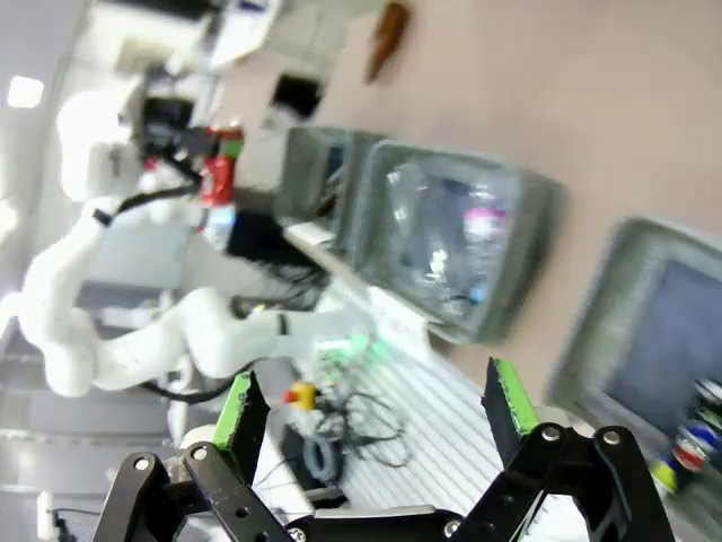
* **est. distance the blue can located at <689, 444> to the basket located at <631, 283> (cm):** 17.8
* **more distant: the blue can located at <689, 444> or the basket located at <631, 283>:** basket
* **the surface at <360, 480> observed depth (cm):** 93.8
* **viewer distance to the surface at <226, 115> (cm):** 214.5
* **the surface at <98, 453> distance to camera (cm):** 269.5
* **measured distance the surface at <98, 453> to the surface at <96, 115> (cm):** 329.5
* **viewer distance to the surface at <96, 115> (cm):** 49.1
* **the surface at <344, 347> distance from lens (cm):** 100.3
